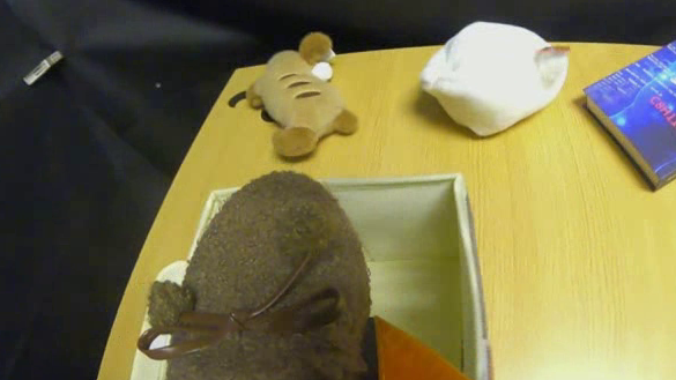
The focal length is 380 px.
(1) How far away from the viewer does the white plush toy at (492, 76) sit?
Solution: Approximately 37.4cm.
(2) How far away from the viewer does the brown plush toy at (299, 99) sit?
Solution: Approximately 49.7cm.
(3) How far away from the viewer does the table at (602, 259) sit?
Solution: Approximately 31.5cm.
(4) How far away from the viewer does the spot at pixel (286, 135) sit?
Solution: Approximately 47.4cm.
